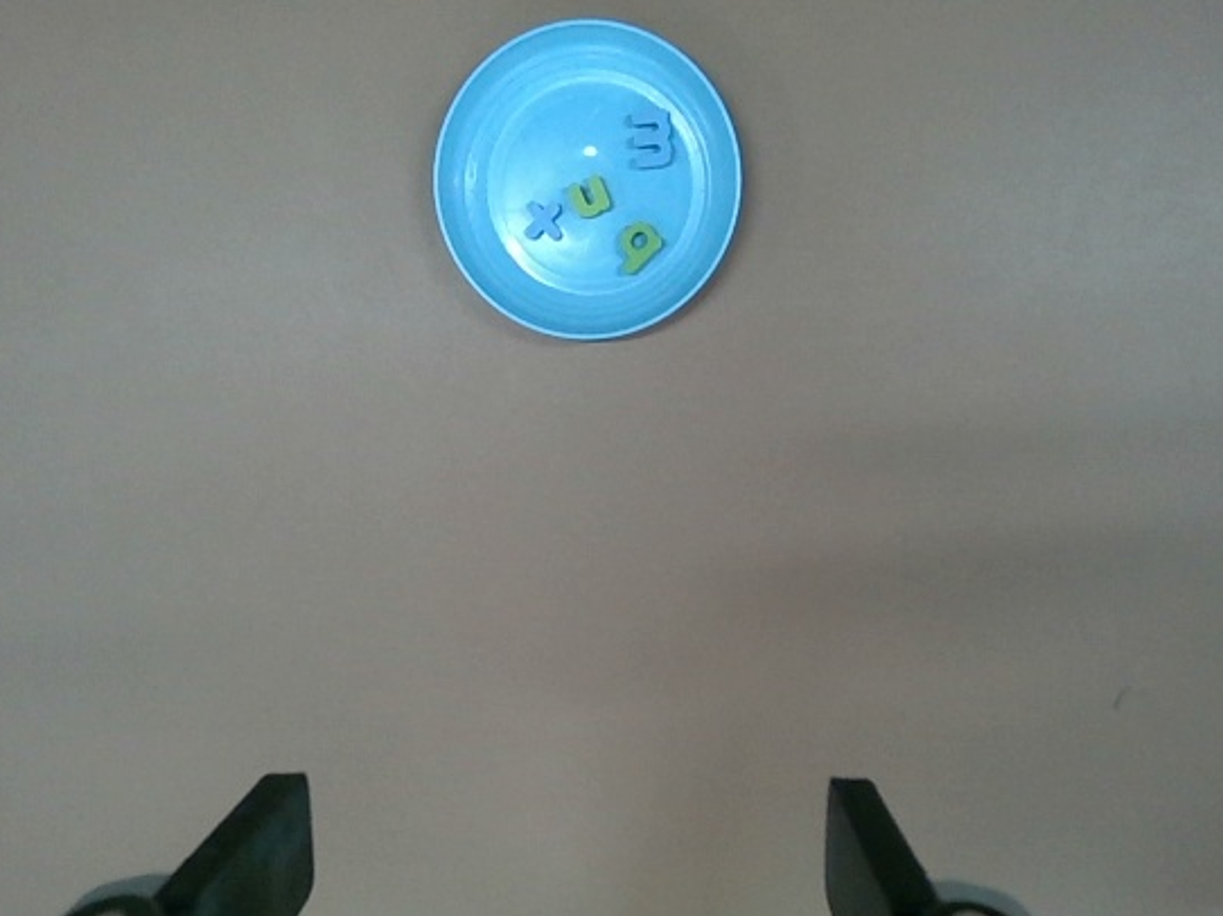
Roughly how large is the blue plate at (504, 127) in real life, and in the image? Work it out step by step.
Physical size: about 19.9 cm
Edges: (588, 21), (588, 339)
Size in the image = 339 - 21 = 318 px
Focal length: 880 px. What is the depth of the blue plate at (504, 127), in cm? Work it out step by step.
Depth = focal length * physical size / size in the image = 880 * 19.9 / 318 = 55.1 cm
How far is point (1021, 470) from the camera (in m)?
0.61
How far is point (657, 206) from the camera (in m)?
0.58
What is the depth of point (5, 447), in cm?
63.2
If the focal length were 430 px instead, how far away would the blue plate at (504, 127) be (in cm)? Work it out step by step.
Depth = focal length * physical size / size in the image = 430 * 19.9 / 318 = 26.9 cm
